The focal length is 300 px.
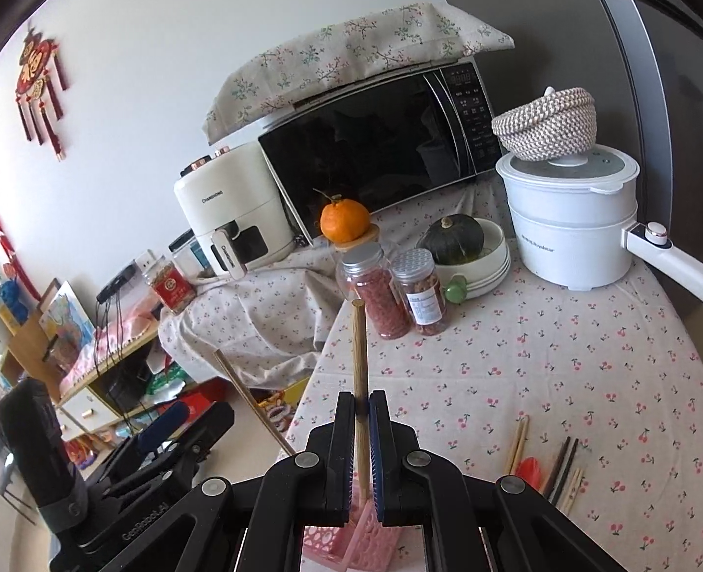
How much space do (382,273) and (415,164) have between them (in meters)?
0.278

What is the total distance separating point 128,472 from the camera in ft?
0.454

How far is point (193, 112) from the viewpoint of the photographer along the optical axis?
0.714 metres

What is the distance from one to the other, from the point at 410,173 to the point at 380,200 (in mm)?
81

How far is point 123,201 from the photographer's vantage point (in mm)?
793

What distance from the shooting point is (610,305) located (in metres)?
0.316

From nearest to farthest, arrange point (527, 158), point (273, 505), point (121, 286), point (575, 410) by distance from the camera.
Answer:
1. point (273, 505)
2. point (575, 410)
3. point (527, 158)
4. point (121, 286)

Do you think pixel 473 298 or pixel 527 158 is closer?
pixel 527 158

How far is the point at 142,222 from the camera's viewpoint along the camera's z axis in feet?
2.757

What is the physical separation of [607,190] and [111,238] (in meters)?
1.306

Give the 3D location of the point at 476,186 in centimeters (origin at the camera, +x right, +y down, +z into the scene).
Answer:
(27.5, -23.1, 61.6)

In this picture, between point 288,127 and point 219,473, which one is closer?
point 288,127

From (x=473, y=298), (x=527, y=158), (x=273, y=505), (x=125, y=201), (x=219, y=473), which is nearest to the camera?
(x=273, y=505)

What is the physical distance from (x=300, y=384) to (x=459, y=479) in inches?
28.37

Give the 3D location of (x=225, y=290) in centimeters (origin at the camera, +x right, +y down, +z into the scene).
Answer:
(-29.8, 0.4, 67.9)

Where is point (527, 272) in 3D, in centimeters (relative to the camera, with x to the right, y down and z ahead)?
(29.3, -3.0, 44.8)

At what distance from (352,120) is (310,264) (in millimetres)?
314

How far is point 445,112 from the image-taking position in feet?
1.593

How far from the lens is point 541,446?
0.232m

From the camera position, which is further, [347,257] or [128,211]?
[128,211]

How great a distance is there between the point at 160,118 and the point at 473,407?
107.0 cm

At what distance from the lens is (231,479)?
27.64 inches

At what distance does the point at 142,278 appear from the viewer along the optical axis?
91.1 centimetres
